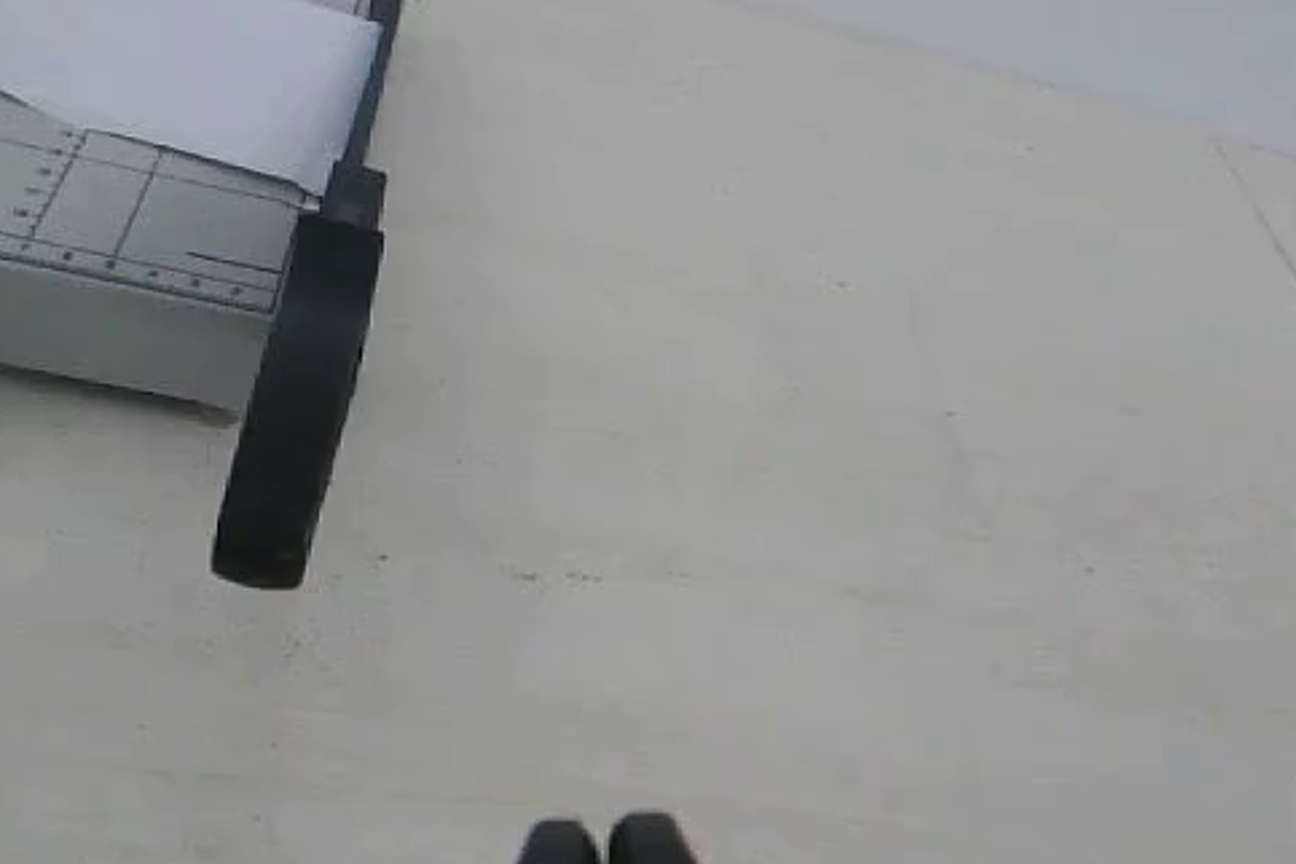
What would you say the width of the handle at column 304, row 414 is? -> 0.019 m.
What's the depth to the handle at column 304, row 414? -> 0.267 m.
